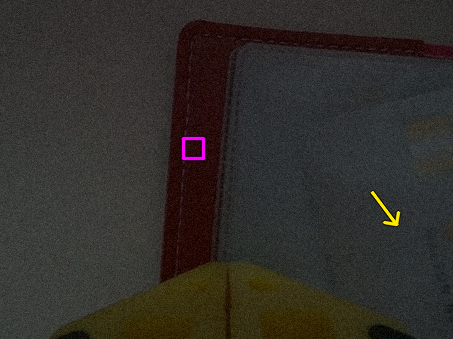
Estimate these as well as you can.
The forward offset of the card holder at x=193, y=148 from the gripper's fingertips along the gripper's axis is 17 mm.
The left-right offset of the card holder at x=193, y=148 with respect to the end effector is 8 mm left.
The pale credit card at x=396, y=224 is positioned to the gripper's right.
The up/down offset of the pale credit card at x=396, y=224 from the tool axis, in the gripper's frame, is 14 mm up.
